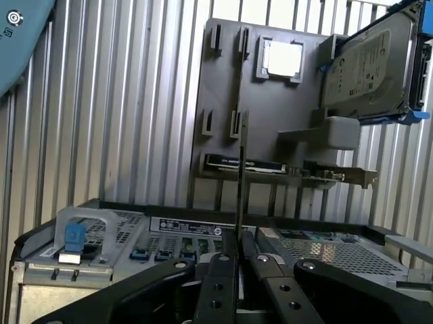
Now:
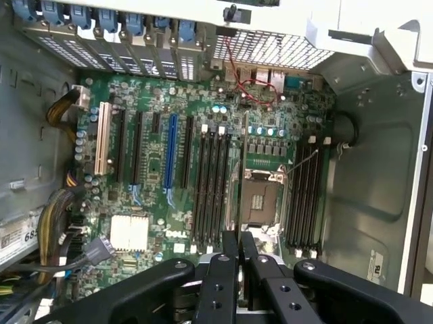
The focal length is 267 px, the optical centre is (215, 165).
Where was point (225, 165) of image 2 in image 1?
hidden
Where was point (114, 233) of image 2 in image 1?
out of view
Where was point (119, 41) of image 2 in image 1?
hidden
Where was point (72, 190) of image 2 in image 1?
out of view
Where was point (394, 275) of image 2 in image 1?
out of view
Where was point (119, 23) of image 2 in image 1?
hidden
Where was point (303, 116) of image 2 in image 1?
hidden
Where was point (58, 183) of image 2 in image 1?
out of view
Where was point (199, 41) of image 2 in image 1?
hidden
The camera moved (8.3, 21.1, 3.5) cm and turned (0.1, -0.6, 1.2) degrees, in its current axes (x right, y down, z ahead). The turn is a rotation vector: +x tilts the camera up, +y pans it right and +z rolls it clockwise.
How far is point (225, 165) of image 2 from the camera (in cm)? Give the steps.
Same point in image 1: hidden, so can't triangulate
Depth ≈ 34.2 cm
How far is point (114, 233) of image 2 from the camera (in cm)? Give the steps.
Same point in image 1: out of view, so can't triangulate
Depth ≈ 33.0 cm
